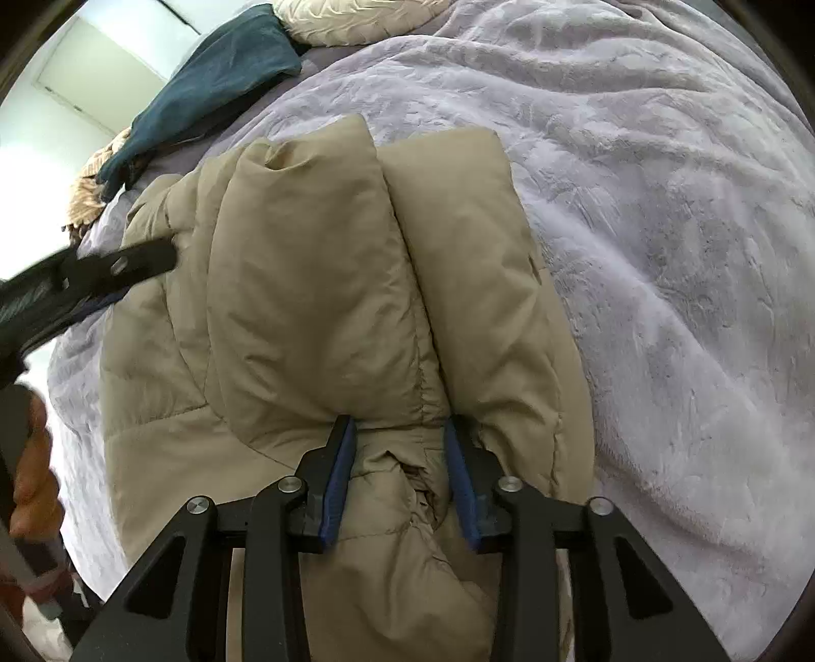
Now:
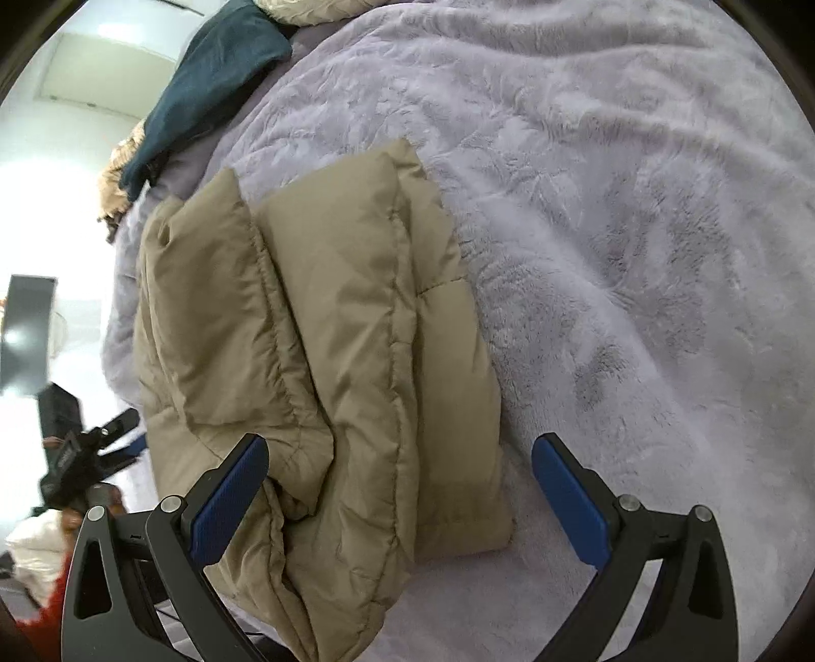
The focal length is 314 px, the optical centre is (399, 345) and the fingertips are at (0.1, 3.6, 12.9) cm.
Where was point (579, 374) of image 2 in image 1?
[651, 353]
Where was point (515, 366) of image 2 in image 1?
[589, 354]
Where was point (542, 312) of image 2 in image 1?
[609, 299]
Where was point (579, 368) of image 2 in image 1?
[649, 348]
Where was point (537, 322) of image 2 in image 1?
[605, 308]
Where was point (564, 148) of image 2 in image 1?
[595, 167]
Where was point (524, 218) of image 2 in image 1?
[569, 221]
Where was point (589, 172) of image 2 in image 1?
[621, 186]
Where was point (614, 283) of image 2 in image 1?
[655, 277]
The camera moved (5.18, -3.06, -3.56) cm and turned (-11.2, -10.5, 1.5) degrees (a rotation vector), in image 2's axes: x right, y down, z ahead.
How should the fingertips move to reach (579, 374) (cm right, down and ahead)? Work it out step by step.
In image 1: (651, 353)
Lens distortion: too large to triangulate
Depth by eye ~ 11.8 cm
Right of the camera ~ 7.7 cm
Down from the camera ~ 1.3 cm
From the fingertips = (right, down, depth) - fingertips = (7.7, 1.3, 11.8) - (0.1, 3.6, 12.9) = (7.6, -2.3, -1.1) cm
Would closing now pinch that exact spot? no
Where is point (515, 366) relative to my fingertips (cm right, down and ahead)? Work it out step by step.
In image 1: (589, 354)
Lens distortion: too large to triangulate
Depth by eye ~ 13.4 cm
Right of the camera ~ 5.2 cm
Down from the camera ~ 1.0 cm
From the fingertips = (right, down, depth) - fingertips = (5.2, 1.0, 13.4) - (0.1, 3.6, 12.9) = (5.1, -2.6, 0.5) cm
Would closing now pinch that exact spot? no
